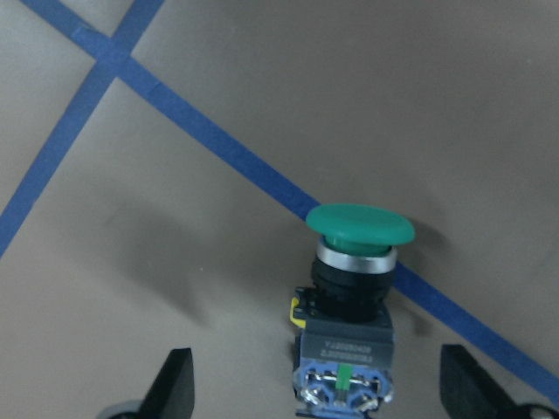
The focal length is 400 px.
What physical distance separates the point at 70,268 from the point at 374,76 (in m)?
0.153

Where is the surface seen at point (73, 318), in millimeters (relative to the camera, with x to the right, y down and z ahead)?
(-94, 48, 183)

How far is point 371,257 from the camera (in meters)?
0.141

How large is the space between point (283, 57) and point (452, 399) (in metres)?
0.138

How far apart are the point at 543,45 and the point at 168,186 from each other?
0.518ft

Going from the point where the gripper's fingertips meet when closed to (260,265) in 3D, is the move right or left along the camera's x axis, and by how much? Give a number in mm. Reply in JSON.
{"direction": "left", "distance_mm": 21}

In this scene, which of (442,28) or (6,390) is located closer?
(442,28)

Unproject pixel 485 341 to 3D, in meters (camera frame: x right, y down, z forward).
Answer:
(0.086, 0.056, 0.172)

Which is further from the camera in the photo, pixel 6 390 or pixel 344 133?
pixel 6 390

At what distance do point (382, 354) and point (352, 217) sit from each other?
0.051 m

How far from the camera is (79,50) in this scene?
0.165 m

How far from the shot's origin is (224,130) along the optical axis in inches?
6.54

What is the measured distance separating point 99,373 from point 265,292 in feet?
0.285

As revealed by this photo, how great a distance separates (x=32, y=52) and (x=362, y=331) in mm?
172

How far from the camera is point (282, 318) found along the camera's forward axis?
0.580 ft

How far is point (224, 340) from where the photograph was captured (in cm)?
18.0

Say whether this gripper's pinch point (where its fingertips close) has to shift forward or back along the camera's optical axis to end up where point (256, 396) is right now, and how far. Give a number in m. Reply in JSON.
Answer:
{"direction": "forward", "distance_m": 0.022}

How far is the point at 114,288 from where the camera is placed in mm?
179

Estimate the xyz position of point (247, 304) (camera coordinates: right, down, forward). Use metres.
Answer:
(-0.015, 0.041, 0.177)

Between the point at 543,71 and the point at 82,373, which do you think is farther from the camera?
the point at 82,373

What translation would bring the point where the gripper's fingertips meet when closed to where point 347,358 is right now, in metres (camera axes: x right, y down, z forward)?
(0.012, -0.003, -0.012)

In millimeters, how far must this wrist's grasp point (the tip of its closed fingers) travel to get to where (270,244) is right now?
48

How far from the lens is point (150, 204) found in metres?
0.173

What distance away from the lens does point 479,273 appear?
168 mm

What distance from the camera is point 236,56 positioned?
0.530ft
